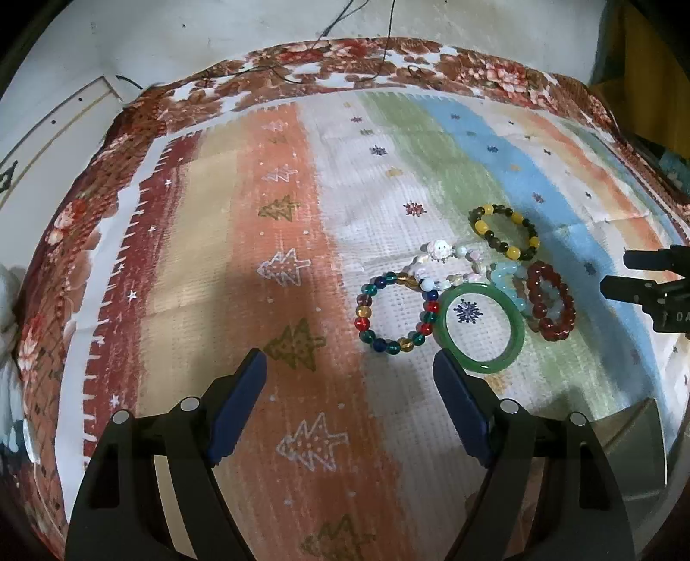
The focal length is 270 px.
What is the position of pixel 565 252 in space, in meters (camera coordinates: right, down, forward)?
(0.246, -0.037, 0.227)

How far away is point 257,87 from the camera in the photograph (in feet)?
1.570

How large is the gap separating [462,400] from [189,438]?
88mm

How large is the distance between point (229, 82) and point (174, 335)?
0.681 m

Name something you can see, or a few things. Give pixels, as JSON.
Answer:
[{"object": "dark red bead bracelet", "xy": [551, 300]}, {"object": "white-pink bead bracelet", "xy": [446, 266]}, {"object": "multicoloured bead bracelet", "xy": [395, 312]}, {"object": "grey metal tray", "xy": [634, 449]}, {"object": "green jade bangle", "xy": [483, 329]}, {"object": "yellow-and-dark bead bracelet", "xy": [505, 231]}]

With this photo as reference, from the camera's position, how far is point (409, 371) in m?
0.170

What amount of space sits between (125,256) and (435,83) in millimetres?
753

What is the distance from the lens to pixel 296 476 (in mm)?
128

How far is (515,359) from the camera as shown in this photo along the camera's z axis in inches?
6.67

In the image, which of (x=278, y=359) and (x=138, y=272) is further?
(x=138, y=272)

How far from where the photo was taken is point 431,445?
14.0cm

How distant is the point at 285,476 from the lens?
12.8 centimetres

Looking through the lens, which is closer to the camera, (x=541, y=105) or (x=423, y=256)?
(x=423, y=256)

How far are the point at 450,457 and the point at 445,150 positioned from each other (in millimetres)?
359

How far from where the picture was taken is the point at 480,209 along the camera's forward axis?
0.251 meters

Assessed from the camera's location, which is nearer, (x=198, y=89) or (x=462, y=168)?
(x=462, y=168)

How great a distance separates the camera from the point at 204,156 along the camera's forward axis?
0.330m

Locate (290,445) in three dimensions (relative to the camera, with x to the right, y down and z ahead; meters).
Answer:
(-0.037, 0.100, 0.140)
